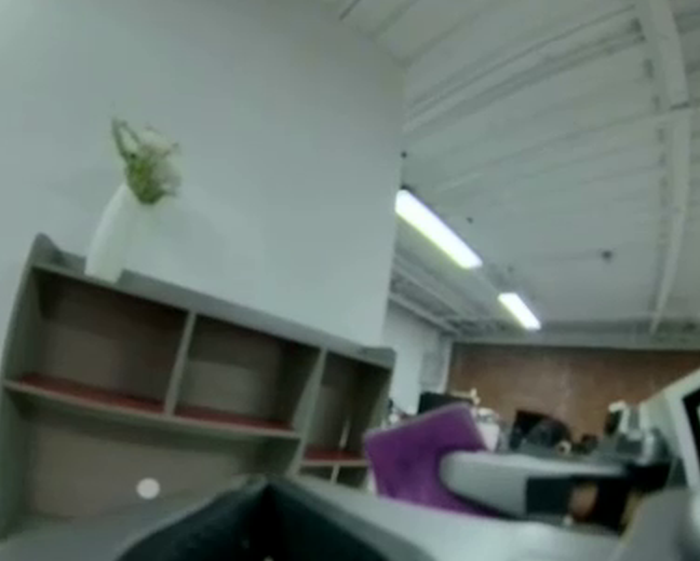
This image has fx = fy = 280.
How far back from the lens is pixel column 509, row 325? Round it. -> About 529 cm.
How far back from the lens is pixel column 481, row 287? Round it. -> About 423 cm.
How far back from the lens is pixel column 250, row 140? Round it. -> About 76 cm.
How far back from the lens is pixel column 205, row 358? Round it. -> About 56 cm.
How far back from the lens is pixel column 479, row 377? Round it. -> About 548 cm.
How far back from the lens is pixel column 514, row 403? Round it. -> About 481 cm.
